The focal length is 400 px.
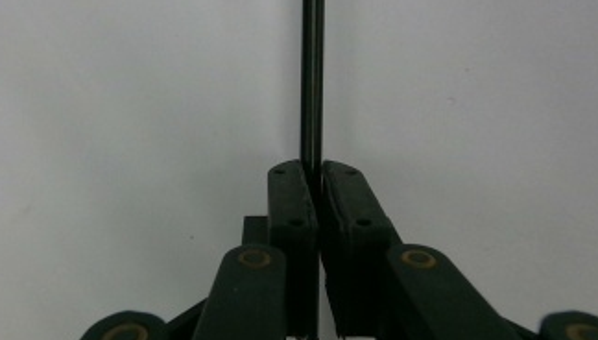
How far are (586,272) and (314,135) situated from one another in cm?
8.8

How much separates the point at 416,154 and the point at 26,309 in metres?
0.127

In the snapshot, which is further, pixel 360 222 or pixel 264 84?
pixel 264 84

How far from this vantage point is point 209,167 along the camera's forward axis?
0.385 ft

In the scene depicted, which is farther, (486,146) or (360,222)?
(486,146)

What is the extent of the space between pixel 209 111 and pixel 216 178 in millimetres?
20

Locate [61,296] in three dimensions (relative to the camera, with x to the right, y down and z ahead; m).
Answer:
(-0.073, 0.039, 0.118)

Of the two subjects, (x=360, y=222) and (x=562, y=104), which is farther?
(x=562, y=104)

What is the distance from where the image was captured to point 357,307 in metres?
0.072

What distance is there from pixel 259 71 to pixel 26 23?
0.072 m

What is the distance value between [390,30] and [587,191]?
0.072 m

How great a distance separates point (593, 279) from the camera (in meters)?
0.119

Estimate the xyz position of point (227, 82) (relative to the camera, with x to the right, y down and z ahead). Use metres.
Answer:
(-0.021, -0.026, 0.117)

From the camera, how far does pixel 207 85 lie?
4.59 inches

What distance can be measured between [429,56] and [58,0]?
111 mm

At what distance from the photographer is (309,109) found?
10.0 centimetres

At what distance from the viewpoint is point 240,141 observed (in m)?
0.117

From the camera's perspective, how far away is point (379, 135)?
0.117 m

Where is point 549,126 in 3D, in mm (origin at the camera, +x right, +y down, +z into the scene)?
(71, -12, 117)

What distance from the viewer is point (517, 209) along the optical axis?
0.118 metres

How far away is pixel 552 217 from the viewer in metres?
0.118
